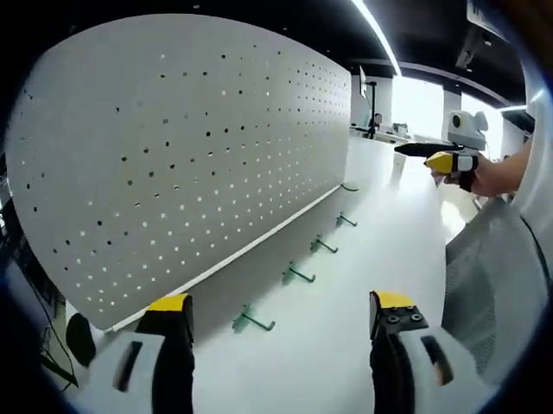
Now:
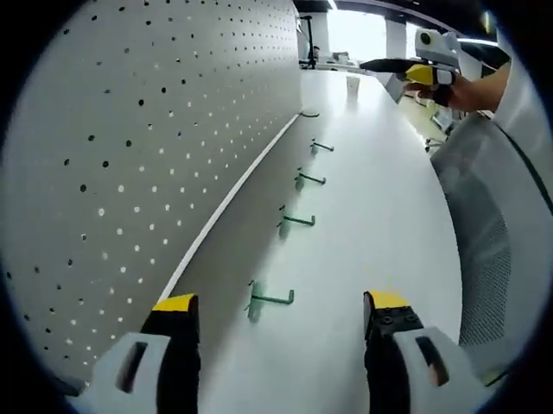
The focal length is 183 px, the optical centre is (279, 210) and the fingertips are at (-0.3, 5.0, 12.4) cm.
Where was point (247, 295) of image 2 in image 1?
[238, 312]
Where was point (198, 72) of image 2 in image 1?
[255, 124]
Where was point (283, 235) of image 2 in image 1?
[285, 282]
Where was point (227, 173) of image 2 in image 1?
[250, 229]
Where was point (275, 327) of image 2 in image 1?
[250, 342]
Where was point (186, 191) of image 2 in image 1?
[210, 233]
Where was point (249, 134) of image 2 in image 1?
[287, 197]
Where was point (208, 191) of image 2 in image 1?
[229, 239]
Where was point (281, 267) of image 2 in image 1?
[274, 304]
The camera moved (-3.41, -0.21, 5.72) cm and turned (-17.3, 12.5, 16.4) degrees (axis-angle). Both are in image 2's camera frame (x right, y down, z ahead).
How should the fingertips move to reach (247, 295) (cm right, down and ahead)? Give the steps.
In image 1: (238, 312)
Lens distortion: too large to triangulate
Depth by eye ≈ 17.1 cm
Right of the camera ≈ -3.3 cm
Down from the camera ≈ 8.7 cm
From the fingertips = (right, down, depth) − fingertips = (-3.3, 8.7, 17.1) − (-0.3, 5.0, 12.4) = (-3.0, 3.7, 4.7) cm
If I closed now, would that point be between the fingertips? no
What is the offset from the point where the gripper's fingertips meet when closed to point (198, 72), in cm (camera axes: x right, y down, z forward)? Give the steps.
In image 1: (255, 124)
Lens distortion: too large to triangulate
Depth by eye ≈ 13.7 cm
Right of the camera ≈ -8.5 cm
Down from the camera ≈ -14.5 cm
From the fingertips = (right, down, depth) − fingertips = (-8.5, -14.5, 13.7) − (-0.3, 5.0, 12.4) = (-8.2, -19.5, 1.3) cm
If I closed now, would that point be between the fingertips? no
